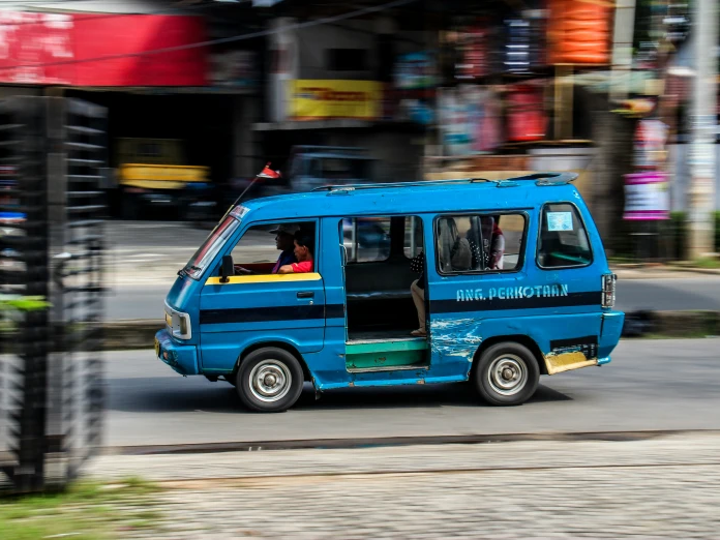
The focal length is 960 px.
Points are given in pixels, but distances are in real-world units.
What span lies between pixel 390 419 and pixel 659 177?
471 inches

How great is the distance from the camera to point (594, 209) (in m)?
19.6

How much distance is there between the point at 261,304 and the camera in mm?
8430

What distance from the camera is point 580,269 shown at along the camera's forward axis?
8.72m

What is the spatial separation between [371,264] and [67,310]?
4661 mm

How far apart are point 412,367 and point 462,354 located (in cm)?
47

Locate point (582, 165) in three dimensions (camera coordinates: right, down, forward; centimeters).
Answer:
(491, -231, 2101)

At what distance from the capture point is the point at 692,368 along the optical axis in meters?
10.4

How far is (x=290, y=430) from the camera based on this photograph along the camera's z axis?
796cm

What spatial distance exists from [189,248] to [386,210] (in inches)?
497

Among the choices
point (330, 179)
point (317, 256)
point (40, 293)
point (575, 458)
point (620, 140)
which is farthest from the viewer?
point (330, 179)

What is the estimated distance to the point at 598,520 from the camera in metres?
4.80

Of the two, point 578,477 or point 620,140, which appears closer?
point 578,477

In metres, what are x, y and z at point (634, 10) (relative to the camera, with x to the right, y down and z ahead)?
(5.85, -5.52, 20.30)

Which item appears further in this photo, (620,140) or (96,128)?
(620,140)

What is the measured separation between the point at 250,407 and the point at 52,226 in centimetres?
376

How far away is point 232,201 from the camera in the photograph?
25185mm

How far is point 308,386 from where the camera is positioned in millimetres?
9658

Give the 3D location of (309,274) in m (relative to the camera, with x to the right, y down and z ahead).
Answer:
(-0.44, 0.04, 8.48)

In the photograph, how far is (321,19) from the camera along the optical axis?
2633cm

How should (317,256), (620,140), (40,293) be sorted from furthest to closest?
(620,140), (317,256), (40,293)

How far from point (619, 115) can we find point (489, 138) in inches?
159

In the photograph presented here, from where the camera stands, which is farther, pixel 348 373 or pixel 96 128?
pixel 348 373
